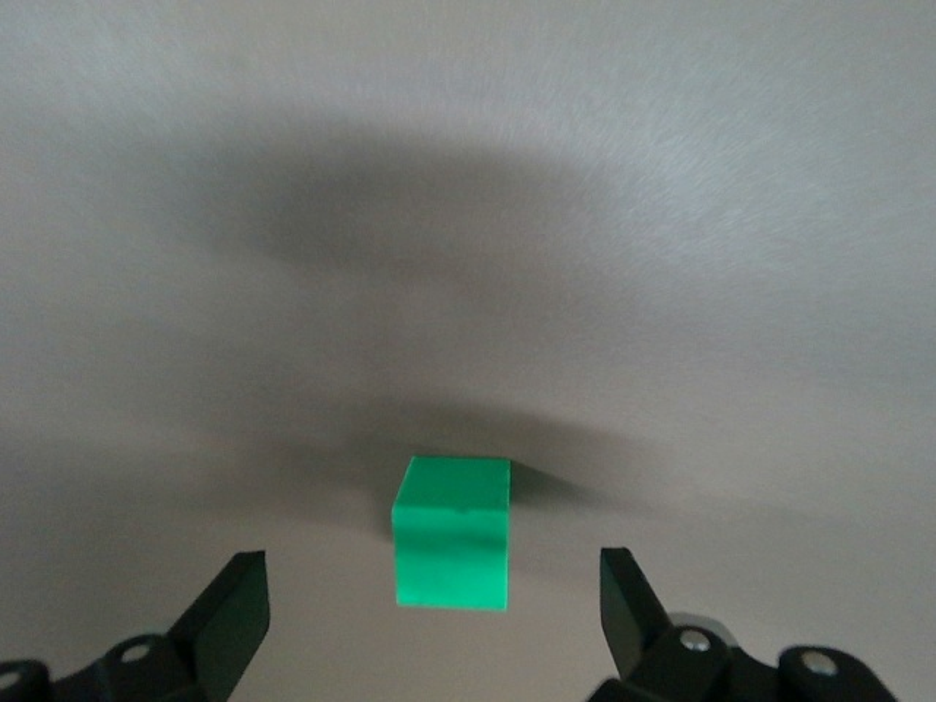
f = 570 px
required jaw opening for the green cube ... 3.3 cm
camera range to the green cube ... 16.8 cm
